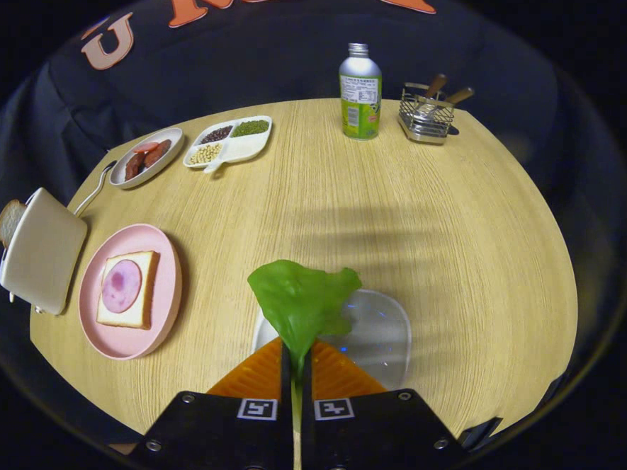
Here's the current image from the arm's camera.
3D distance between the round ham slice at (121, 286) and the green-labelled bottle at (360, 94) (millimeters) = 432
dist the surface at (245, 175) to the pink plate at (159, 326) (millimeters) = 262
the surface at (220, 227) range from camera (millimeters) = 279
